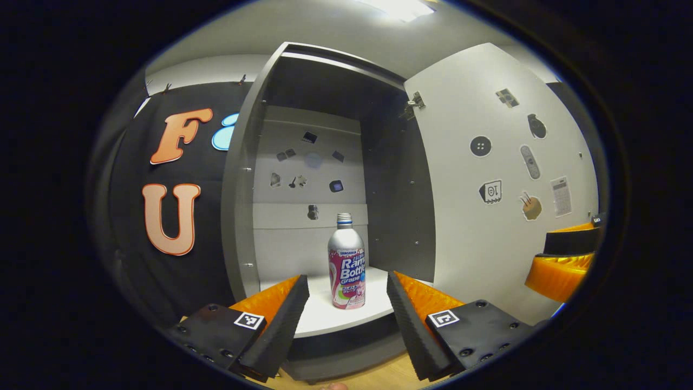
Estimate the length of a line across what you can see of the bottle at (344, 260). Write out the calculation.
Real span ≈ 6.0 cm
Edge pixels: (328, 261), (364, 260)
Span in the image = √((364 - 328)² + (261 - 260)²) = 36 px
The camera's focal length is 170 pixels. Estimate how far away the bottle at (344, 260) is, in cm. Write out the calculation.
Depth = focal length · real span / span in the image = 170 · 6.0 / 36 = 28.3 cm
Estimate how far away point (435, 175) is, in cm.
32.7
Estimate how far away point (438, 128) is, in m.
0.309
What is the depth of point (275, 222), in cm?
44.8
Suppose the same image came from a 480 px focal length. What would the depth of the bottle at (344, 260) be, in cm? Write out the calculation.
Depth = focal length · real span / span in the image = 480 · 6.0 / 36 = 80.0 cm
